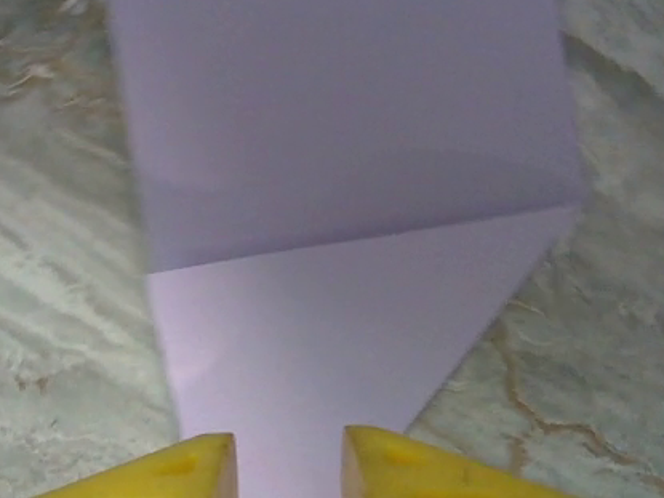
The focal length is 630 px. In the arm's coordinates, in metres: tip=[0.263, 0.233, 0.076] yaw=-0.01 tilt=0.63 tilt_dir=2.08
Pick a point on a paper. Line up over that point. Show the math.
Paper: at (336, 29)
Spot straight below the gripper: (373, 393)
Offset right in the image ~ -0.006 m
Offset up in the image ~ 0.088 m
Image right, in the arm's axes = (cos(yaw), sin(yaw)) = (cos(-0.01), sin(-0.01)) = (1.000, -0.010)
Image up, in the arm's axes = (-sin(yaw), cos(yaw)) = (0.010, 1.000)
Move = offset right * image right + offset up * image up = -0.006 * (1.000, -0.010) + 0.088 * (0.010, 1.000) = (-0.005, 0.088) m
Goal = tip + move = (0.263, 0.233) + (-0.005, 0.088) = (0.258, 0.321) m
Distance to move = sqrt((-0.005)**2 + 0.088**2) = 0.088 m
Lined up to begin with (within 0.02 m)? 0.088 >= 0.02, so no
